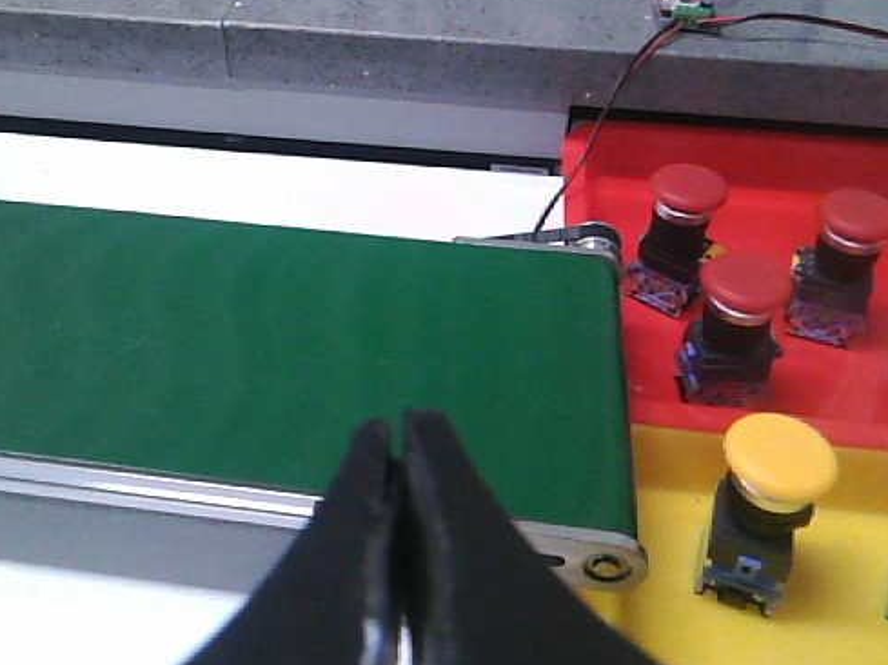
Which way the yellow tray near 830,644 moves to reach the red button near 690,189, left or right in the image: left.
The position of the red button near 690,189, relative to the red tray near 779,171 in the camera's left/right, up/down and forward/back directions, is 97 millimetres to the left, 19 millimetres down and 125 millimetres back.
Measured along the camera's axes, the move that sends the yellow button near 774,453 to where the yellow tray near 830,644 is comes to 31 millimetres to the right, 77 millimetres down and 24 millimetres forward.
